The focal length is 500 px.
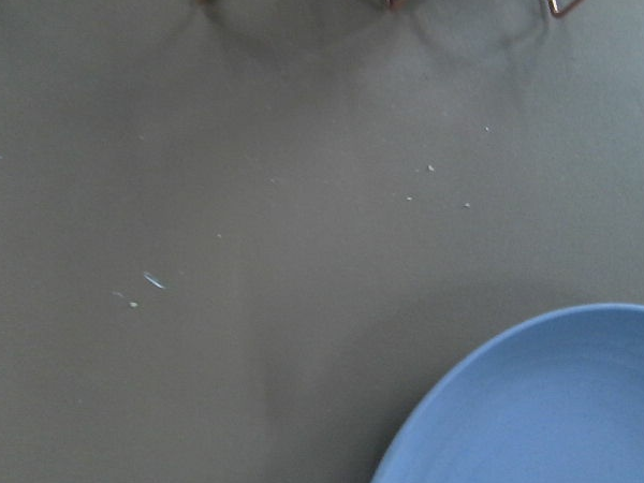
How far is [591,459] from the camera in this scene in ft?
0.69

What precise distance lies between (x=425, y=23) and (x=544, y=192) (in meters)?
0.10

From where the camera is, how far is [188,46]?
21.2 centimetres

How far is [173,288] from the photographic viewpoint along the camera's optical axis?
0.633 ft

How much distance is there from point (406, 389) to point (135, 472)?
10.7cm

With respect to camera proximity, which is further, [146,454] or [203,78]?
[203,78]

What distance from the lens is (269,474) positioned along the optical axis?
0.618 ft

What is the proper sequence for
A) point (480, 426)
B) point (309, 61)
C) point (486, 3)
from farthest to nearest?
point (486, 3) > point (309, 61) > point (480, 426)

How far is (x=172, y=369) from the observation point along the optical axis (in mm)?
188

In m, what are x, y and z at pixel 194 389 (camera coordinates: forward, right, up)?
(0.188, -0.048, -0.056)

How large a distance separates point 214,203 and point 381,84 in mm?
94

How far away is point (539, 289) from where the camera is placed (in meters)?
0.23

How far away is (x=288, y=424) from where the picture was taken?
19.3cm

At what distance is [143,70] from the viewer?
20.6 centimetres

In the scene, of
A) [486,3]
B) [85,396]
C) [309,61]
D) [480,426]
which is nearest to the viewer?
[85,396]

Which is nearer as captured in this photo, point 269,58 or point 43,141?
point 43,141

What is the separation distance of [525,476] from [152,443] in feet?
0.48

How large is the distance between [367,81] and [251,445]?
16.2 centimetres

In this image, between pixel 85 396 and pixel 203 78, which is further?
pixel 203 78

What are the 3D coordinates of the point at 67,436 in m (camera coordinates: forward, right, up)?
(0.176, -0.091, -0.069)

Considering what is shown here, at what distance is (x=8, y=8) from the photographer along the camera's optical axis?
0.651 ft

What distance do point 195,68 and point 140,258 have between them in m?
0.08

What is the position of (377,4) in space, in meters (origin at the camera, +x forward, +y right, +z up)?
(0.235, 0.026, 0.112)
